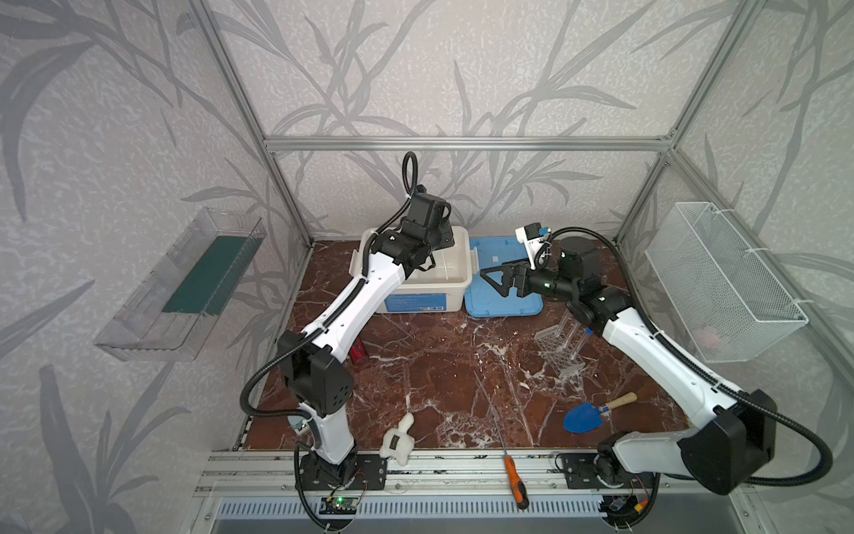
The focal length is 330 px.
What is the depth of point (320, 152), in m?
1.004
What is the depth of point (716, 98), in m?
0.836
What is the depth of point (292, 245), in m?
1.199
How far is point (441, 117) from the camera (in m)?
0.932
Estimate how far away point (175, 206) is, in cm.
68.2
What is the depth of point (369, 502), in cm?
71.8
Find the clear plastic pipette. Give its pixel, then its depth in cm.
(494, 411), 84.0 cm
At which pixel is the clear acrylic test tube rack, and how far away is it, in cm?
(563, 345), 93.8 cm
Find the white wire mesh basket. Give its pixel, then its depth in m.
(737, 310), 0.628 m
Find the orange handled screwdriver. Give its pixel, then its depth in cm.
(519, 491), 70.6 cm
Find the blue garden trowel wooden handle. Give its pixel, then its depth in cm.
(584, 418), 84.1 cm
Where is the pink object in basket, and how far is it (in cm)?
(708, 337), 73.9 cm
